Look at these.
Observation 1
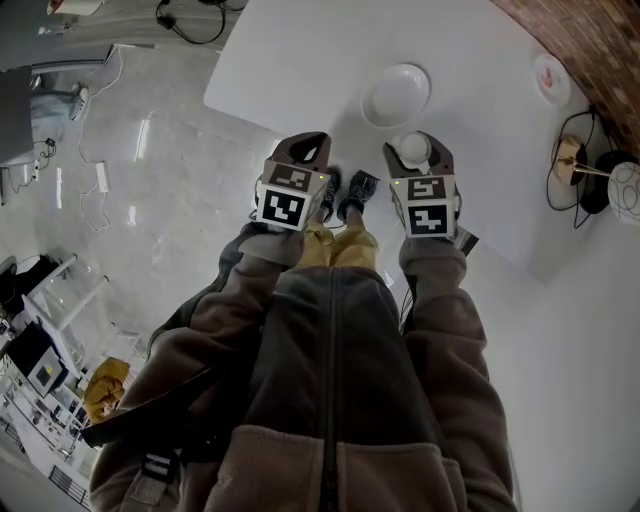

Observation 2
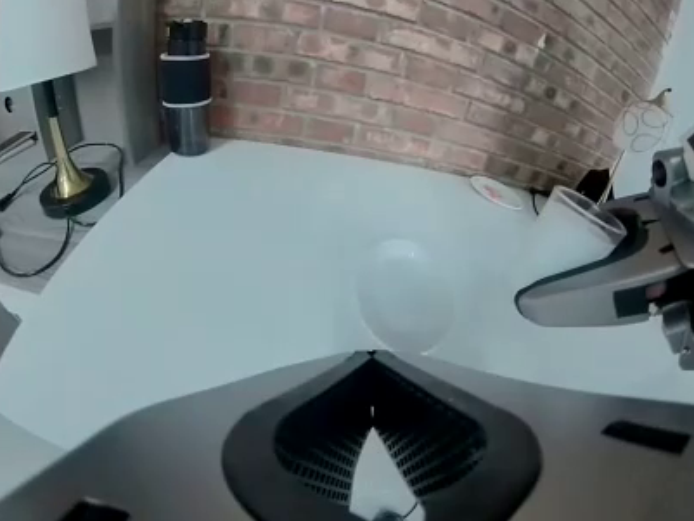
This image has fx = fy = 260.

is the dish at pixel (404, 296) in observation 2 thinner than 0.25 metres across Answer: Yes.
